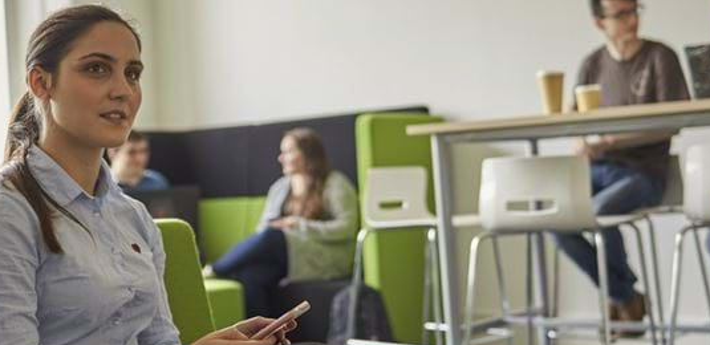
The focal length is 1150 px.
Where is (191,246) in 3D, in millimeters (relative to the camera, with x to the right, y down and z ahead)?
(-296, 133, 2077)

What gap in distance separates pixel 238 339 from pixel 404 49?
3876mm

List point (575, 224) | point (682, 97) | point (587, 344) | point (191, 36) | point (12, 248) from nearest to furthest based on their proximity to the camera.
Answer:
point (12, 248), point (575, 224), point (682, 97), point (587, 344), point (191, 36)

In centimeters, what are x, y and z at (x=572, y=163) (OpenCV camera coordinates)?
(63, -2, 336)

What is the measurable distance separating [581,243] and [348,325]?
100cm

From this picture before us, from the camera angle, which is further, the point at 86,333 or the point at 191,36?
the point at 191,36

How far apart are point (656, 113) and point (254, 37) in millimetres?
3241

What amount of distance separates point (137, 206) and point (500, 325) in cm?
349

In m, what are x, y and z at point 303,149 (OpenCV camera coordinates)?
(-0.23, -0.10, 5.00)

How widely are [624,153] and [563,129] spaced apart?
0.93 meters

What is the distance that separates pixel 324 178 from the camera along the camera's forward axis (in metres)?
5.06

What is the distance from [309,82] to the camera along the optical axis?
5.76m

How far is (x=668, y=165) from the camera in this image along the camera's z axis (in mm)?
4128

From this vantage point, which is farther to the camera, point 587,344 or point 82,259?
point 587,344

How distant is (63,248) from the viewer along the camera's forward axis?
1609 millimetres

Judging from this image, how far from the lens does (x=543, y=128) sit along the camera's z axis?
3.30m

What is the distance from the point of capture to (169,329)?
181 centimetres

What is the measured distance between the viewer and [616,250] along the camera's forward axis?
13.9 feet

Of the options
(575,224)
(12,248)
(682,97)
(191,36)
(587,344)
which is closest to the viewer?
(12,248)

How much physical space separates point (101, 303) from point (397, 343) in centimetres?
343

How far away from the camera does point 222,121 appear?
6144 millimetres

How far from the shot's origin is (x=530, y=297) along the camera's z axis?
4194 mm

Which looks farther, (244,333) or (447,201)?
(447,201)
